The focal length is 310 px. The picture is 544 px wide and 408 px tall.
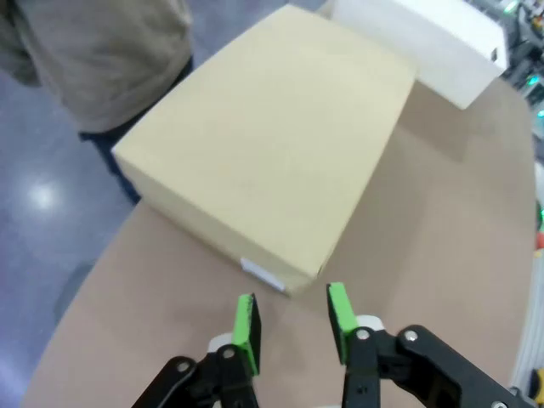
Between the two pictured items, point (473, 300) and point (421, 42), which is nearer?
point (473, 300)

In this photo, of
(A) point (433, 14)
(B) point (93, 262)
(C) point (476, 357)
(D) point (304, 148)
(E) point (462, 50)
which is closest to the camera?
(D) point (304, 148)

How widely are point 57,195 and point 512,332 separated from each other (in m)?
1.725

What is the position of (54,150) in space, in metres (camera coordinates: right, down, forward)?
(-1.205, -0.384, 1.324)

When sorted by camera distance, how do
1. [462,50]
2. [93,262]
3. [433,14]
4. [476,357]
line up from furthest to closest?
[93,262]
[433,14]
[462,50]
[476,357]

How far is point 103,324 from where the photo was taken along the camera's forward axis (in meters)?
0.304

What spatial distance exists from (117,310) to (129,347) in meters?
0.045

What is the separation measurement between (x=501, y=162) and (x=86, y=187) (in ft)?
5.190

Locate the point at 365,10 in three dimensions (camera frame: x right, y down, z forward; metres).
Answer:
(0.167, -0.399, 0.472)

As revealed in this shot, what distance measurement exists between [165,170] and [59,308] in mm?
1241

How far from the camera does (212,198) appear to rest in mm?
247

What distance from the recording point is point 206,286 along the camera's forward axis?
339mm

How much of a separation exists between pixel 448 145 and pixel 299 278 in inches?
16.10

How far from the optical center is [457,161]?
1.540 feet

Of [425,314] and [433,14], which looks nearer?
[425,314]

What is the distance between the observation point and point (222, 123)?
0.276 meters

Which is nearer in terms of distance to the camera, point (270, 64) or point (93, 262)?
point (270, 64)

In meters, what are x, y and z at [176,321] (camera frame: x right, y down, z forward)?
(-0.114, 0.113, 0.319)

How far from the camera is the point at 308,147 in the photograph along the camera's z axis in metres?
0.280

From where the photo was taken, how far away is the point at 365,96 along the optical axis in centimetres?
32.0

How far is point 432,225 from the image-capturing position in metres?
0.412

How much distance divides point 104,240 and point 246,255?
117.9 cm

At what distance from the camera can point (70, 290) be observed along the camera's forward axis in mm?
1094
